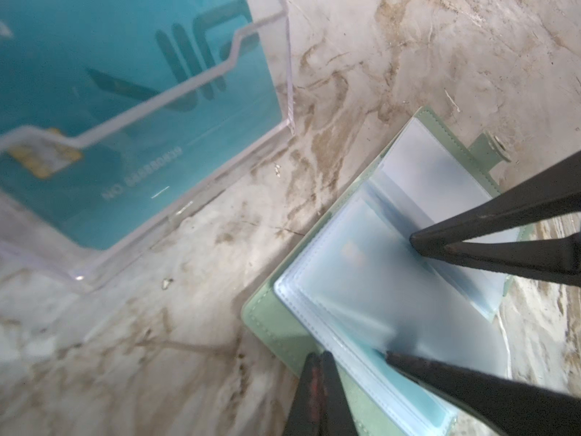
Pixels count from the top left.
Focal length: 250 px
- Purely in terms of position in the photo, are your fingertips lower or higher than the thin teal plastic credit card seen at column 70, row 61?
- The fingertips are lower in the photo.
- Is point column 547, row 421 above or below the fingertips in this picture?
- In the picture, point column 547, row 421 is below the fingertips.
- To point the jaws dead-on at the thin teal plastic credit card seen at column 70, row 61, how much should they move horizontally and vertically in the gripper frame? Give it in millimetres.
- To center the thin teal plastic credit card seen at column 70, row 61 on the tool axis, the gripper moves 60 mm to the left and 95 mm up.
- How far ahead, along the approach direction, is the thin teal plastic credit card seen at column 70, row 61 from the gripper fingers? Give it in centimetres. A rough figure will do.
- Around 1 cm to go.
